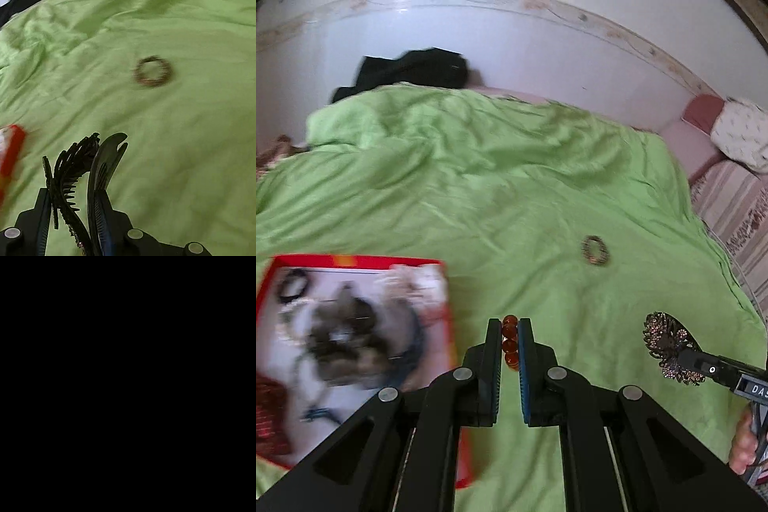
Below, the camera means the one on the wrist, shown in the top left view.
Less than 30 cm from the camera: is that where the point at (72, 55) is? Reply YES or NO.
NO
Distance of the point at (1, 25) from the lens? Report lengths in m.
0.641 m
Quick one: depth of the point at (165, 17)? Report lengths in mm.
422 mm
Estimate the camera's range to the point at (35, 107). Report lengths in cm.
42.9 cm
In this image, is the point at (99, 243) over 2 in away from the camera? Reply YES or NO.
YES
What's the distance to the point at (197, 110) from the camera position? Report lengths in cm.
25.0 cm
